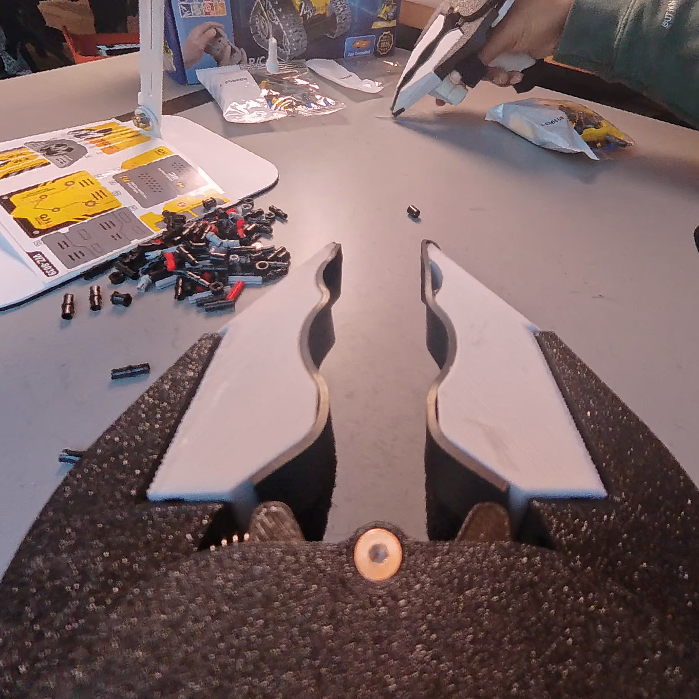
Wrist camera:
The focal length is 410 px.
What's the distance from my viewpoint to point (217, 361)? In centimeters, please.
Close to 9.2 centimeters.
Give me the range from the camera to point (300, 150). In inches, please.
Roughly 14.6 inches.
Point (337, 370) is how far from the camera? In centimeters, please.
About 22.3 centimeters.
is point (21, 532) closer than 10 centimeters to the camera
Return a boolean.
false
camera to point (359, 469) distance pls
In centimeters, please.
19.2 centimeters or so.
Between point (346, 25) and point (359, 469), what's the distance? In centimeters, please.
I'd say 56.8 centimeters.
